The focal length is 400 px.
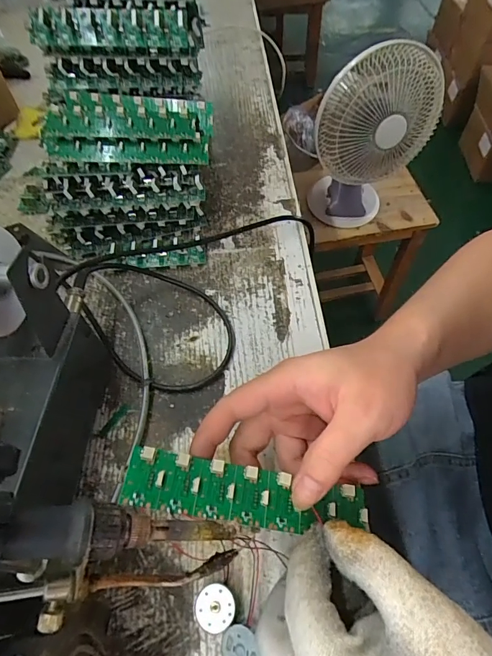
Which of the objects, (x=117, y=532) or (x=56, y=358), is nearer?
(x=117, y=532)

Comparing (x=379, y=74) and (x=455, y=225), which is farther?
(x=455, y=225)

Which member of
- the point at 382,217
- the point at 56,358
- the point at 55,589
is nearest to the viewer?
the point at 55,589

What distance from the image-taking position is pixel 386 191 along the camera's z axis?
0.850m

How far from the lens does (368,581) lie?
17.8 centimetres

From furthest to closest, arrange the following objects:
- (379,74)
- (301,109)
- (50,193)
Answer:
(301,109) > (379,74) > (50,193)

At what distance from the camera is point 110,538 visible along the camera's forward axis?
0.149 meters

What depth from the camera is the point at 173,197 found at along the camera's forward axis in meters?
0.368

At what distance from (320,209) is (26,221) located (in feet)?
1.859

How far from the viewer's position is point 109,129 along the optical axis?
1.202 feet

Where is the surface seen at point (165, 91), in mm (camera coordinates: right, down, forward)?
(-78, -228, 382)

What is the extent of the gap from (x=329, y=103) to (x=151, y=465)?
59.9cm

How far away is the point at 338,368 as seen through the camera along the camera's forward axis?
22.8 cm

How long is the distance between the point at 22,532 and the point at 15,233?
359mm

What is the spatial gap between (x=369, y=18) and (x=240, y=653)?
2731mm

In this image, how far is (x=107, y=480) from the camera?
279mm

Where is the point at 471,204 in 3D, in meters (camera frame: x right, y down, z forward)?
(0.770, -0.420, 1.349)

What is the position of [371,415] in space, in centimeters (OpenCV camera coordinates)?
(6.7, 4.7, 21.2)

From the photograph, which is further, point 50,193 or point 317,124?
point 317,124

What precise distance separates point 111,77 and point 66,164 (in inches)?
3.60

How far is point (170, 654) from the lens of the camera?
0.228 metres

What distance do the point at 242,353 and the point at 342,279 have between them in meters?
0.839

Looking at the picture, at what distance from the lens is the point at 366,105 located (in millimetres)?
606
